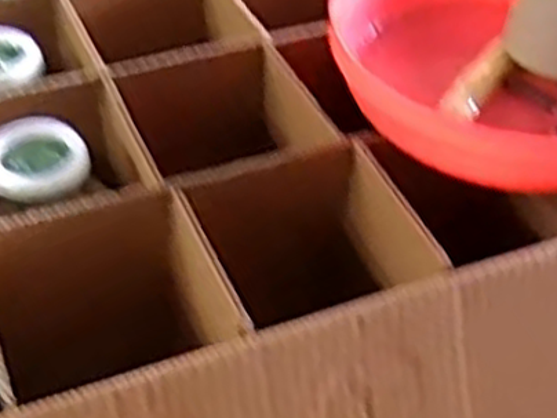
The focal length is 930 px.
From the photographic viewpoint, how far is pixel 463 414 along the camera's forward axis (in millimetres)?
492

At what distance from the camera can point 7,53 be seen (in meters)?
0.621

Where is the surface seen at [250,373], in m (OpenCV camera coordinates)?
(-0.013, 0.078, 0.432)

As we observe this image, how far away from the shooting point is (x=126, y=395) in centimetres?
40.9

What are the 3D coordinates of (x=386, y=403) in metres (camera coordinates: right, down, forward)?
(0.056, 0.100, 0.470)

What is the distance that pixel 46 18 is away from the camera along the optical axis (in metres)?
0.669

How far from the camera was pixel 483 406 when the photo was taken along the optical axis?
0.497 metres

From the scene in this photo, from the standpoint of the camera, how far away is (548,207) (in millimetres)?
567

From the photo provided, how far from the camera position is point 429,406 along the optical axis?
0.480 m

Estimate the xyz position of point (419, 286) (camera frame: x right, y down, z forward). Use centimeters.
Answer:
(7.0, 3.9, 46.2)

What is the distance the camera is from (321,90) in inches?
23.28

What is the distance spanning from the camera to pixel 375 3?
0.615m
